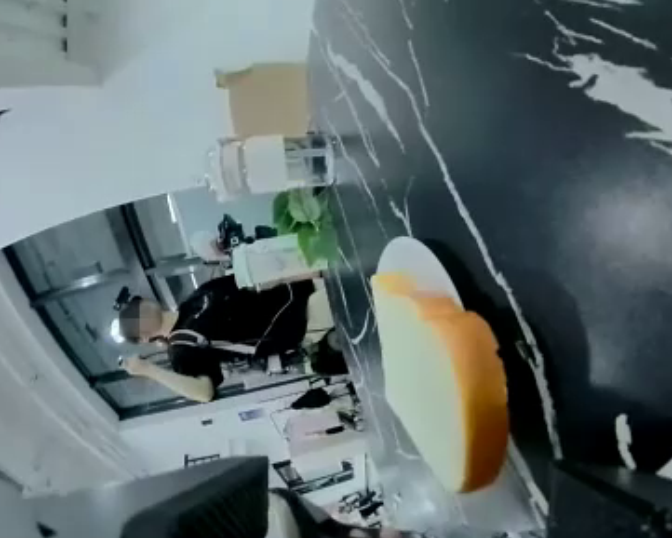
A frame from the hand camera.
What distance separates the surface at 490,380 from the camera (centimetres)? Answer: 8.6 cm
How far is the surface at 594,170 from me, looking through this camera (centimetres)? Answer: 6.1 cm
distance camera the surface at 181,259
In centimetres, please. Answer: 347.7 cm
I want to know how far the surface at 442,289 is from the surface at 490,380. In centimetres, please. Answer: 5.7 cm
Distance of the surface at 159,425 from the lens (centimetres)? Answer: 389.4 cm
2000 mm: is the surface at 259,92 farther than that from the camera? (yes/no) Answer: yes
